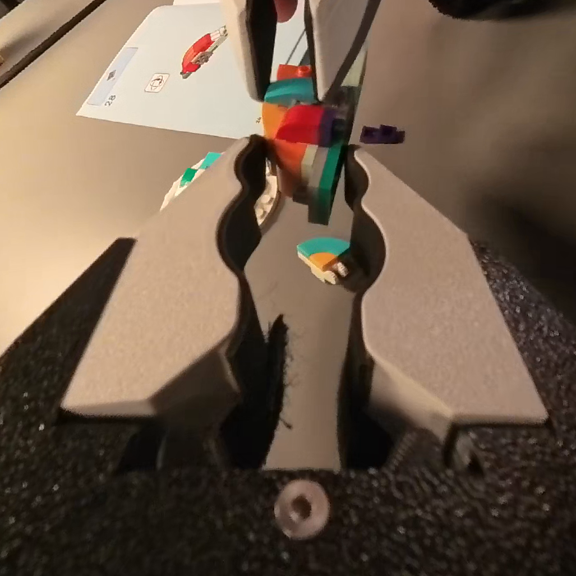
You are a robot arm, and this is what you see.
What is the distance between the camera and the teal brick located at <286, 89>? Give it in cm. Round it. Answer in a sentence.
Along the camera's viewing axis, the teal brick located at <286, 89> is 13 centimeters out.

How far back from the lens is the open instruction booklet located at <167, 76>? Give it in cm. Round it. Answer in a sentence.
The image puts the open instruction booklet located at <167, 76> at a depth of 29 centimeters.

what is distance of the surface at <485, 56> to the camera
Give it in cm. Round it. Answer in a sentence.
In camera coordinates, the surface at <485, 56> has a depth of 20 centimeters.

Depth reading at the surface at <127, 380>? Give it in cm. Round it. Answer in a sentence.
The surface at <127, 380> lies at roughly 7 centimeters from the camera.

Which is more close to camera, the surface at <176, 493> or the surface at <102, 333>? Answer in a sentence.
Of the surface at <176, 493> and the surface at <102, 333>, the camera is closer to the surface at <176, 493>.

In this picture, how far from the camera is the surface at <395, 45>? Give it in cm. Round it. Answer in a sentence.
By my estimate, the surface at <395, 45> is 23 centimeters from the camera.

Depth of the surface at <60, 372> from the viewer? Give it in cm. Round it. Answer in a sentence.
The distance between the lens and the surface at <60, 372> is 7 centimeters.

